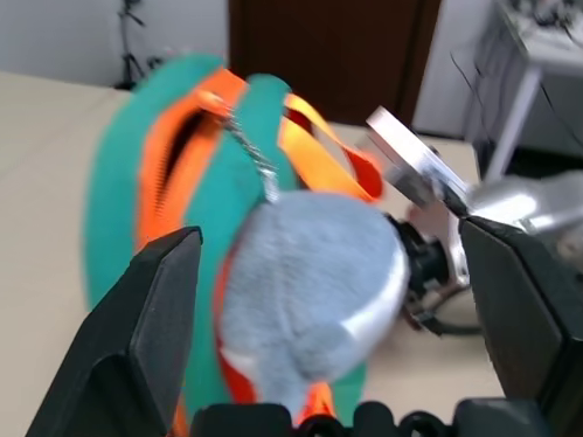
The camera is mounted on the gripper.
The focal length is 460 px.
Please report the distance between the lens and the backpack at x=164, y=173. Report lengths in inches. 7.6 in, roughly.
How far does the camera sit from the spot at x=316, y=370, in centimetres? I'd say 16.0 cm.
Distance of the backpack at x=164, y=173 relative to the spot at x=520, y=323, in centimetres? Just about 14.8 cm.
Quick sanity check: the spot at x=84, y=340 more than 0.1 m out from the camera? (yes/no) no
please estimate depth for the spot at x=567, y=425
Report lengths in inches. Its depth is about 3.2 in.
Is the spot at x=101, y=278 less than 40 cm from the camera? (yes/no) yes
